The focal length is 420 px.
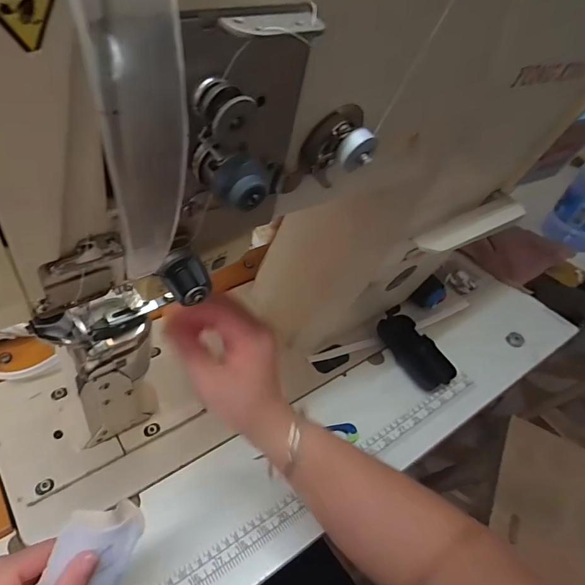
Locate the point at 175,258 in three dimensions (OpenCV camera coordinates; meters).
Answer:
(-0.058, -0.016, 0.197)

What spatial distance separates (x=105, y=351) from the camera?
297 millimetres

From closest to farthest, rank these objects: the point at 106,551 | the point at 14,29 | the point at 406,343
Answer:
1. the point at 14,29
2. the point at 106,551
3. the point at 406,343

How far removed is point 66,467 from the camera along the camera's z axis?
38.4 cm

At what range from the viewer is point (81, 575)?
0.725 feet

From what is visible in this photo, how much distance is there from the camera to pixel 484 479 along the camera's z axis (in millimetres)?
1010

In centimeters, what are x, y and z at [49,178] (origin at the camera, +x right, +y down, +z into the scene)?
(-9.0, -4.2, 14.4)

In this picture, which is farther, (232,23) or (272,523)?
(272,523)

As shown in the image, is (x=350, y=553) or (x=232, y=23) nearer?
(x=232, y=23)

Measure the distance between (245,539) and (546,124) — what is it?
0.463 metres

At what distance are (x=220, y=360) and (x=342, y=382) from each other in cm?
32.6

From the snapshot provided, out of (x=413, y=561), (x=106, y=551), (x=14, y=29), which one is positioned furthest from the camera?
(x=413, y=561)

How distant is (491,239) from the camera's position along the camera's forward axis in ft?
2.685

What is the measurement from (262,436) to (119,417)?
18.3cm

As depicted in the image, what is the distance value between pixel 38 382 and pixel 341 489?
1.091 ft

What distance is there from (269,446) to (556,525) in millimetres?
669

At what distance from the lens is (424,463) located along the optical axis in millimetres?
1299

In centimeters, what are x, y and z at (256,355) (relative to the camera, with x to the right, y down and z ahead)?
(-2.8, 4.7, 30.3)

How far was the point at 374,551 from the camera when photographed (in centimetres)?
34.2

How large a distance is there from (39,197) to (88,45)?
0.059 meters

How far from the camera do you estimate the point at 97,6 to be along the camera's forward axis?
0.107 m

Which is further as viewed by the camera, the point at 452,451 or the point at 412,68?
the point at 452,451

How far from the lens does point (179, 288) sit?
194 mm
